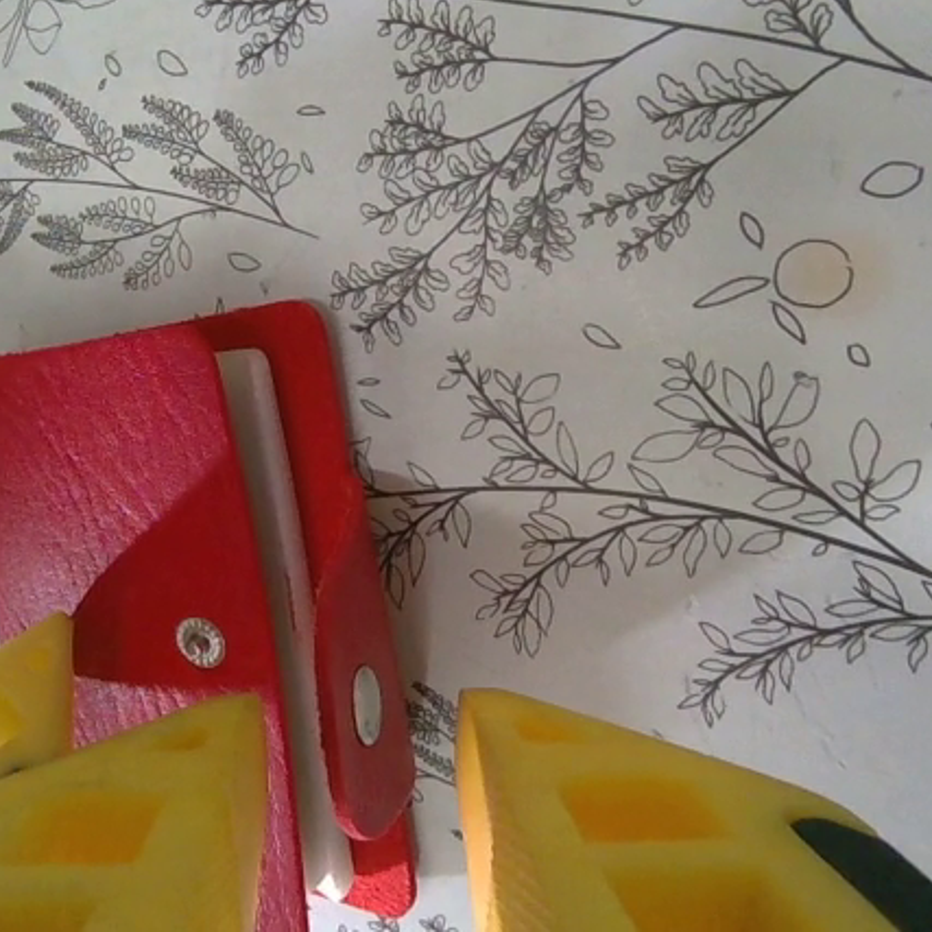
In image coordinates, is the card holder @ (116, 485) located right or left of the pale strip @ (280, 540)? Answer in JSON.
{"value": "left"}
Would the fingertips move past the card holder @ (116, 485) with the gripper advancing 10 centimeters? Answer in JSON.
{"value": true}
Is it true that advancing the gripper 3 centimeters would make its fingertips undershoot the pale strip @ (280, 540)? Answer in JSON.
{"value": true}
